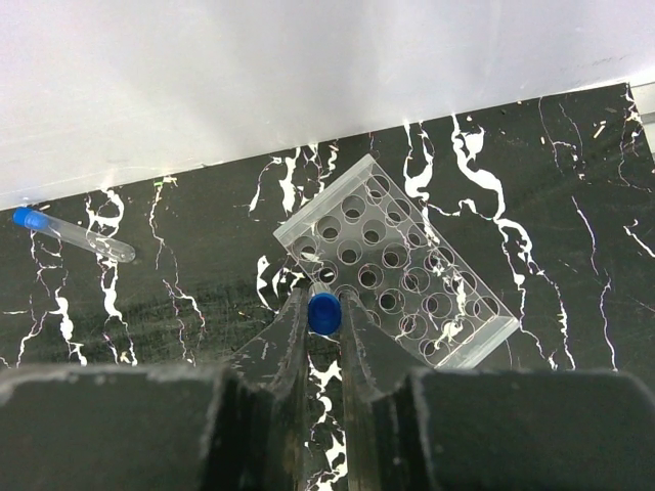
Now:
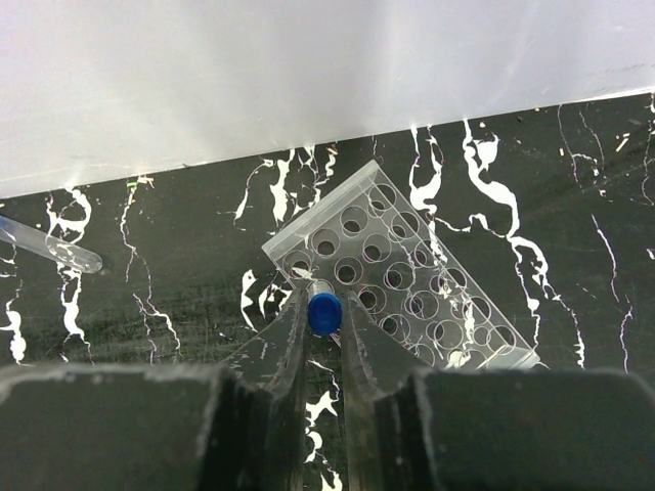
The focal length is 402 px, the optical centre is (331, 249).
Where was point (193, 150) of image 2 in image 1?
[211, 152]
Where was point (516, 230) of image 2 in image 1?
[502, 213]
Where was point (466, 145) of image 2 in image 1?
[454, 138]
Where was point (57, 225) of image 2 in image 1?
[95, 222]
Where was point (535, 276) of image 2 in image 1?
[520, 254]
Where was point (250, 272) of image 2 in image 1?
[264, 258]
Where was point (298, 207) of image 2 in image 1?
[304, 198]
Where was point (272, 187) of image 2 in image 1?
[281, 182]
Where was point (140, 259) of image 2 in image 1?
[168, 249]
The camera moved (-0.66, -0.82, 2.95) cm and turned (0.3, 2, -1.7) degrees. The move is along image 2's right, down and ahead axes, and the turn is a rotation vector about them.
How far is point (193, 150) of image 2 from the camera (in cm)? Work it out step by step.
Match in image 1: (211, 152)
Lens distortion: small
Corrected for the turn = (211, 152) rotated by (-0.3, -2, 1.7) degrees = (199, 149)
Disparity in x = 199 − 193 = 6 px, too small to triangulate
Depth ≈ 22.4 cm
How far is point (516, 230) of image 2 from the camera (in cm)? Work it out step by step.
Match in image 1: (502, 213)
Lens distortion: small
Corrected for the turn = (502, 213) rotated by (-0.3, -2, 1.7) degrees = (487, 220)
Disparity in x = 487 − 516 = -29 px
Pixels from centre = 487 − 331 = 156 px
Depth = (focal length × move right − pixels from centre × move ahead) / disparity = (402 × (-0.66) − 156 × 2.95) / (-29) = (-265.32 − 460.2) / (-29) = -725.52 / (-29) = 25.0 cm
